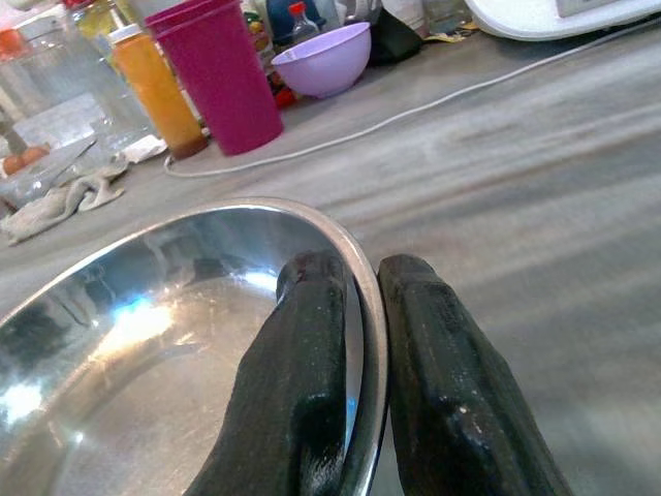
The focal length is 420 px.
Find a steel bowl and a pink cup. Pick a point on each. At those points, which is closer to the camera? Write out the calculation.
Steel bowl: at (120, 357), depth ≈ 17.0 cm
Pink cup: at (202, 38), depth ≈ 37.6 cm
Depths: 17.0 < 37.6
Closer to the camera: steel bowl
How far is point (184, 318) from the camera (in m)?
0.172
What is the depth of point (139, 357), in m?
0.168
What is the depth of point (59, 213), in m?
0.488
